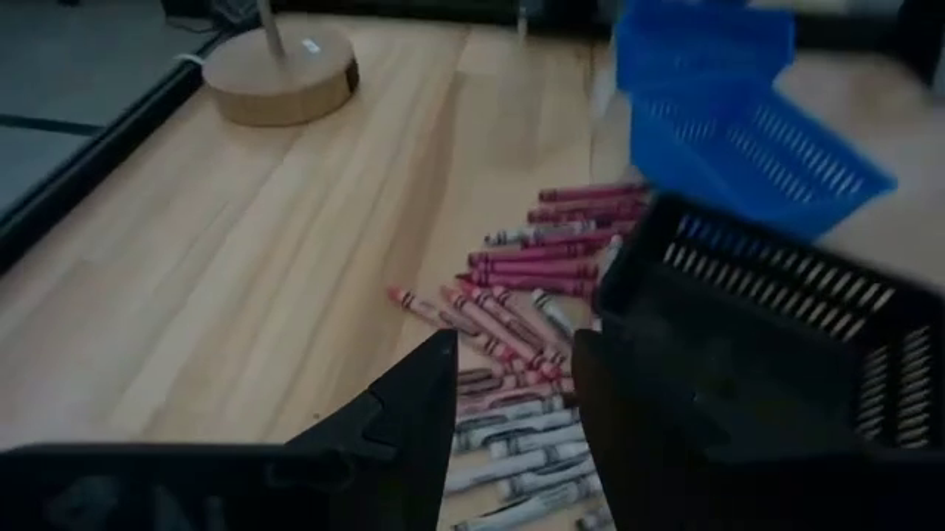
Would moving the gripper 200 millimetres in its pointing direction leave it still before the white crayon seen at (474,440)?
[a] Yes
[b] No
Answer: [b] No
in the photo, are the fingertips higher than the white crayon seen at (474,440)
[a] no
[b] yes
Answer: [b] yes
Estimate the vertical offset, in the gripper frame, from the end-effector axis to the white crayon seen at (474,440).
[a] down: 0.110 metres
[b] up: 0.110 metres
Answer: [a] down: 0.110 metres
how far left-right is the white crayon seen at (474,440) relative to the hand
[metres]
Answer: left: 0.011 metres
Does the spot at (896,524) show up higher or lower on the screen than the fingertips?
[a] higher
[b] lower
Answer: [b] lower
